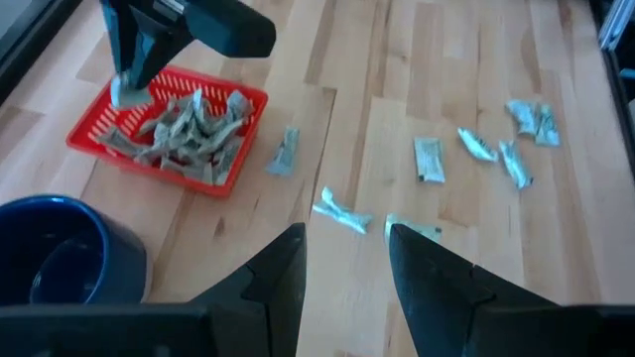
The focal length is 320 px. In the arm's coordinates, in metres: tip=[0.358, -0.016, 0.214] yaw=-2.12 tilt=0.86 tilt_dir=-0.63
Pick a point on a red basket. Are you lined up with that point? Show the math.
Red basket: pixel (177, 82)
Spot straight below the gripper: (309, 314)
Offset right in the image ≈ -0.145 m
Offset up in the image ≈ 0.214 m
Image right, in the arm's axes = (cos(yaw), sin(yaw)) = (cos(-2.12), sin(-2.12)) = (-0.522, -0.853)
Image up, in the arm's axes = (-sin(yaw), cos(yaw)) = (0.853, -0.522)
Move = offset right × image right + offset up × image up = -0.145 × (-0.522, -0.853) + 0.214 × (0.853, -0.522) = (0.258, 0.012) m
New position = tip + move = (0.358, -0.016) + (0.258, 0.012) = (0.616, -0.004) m
Length of the move = √(0.258² + 0.012²) = 0.258 m
Lined up (within 0.02 m)? 0.258 ≥ 0.02, so no
